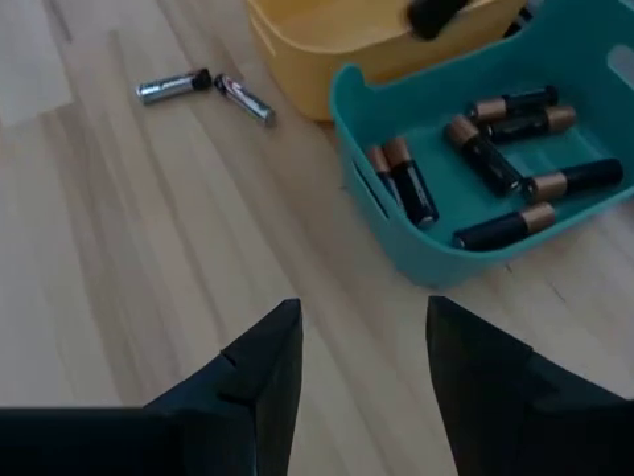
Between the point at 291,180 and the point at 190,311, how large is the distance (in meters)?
0.084

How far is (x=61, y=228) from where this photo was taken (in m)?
0.215

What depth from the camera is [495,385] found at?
6.7 centimetres

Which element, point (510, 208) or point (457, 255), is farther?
point (510, 208)

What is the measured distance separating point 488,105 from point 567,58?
4.6 centimetres

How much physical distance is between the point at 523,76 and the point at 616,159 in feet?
0.220

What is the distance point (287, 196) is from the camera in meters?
0.224

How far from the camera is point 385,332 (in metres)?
0.194

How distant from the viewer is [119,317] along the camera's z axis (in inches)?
7.72

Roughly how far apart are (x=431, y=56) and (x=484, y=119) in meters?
0.047

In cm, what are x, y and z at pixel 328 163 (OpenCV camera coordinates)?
(0.6, -4.0, 23.3)

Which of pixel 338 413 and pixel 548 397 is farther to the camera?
pixel 338 413

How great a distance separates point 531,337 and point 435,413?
57mm

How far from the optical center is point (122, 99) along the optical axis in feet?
0.825

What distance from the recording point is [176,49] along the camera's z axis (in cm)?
26.9

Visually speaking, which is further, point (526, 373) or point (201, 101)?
point (201, 101)

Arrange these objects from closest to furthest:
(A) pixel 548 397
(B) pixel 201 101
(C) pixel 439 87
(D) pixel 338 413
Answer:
(A) pixel 548 397 → (D) pixel 338 413 → (C) pixel 439 87 → (B) pixel 201 101

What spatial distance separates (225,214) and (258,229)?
0.019m

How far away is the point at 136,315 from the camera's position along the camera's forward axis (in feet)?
0.645

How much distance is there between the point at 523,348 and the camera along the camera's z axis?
0.074 m

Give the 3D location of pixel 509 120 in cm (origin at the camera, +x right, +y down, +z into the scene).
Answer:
(10.3, -6.3, 23.0)

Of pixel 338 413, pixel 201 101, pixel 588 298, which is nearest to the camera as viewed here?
pixel 338 413

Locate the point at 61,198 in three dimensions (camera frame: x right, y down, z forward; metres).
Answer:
(-0.134, -0.020, 0.223)
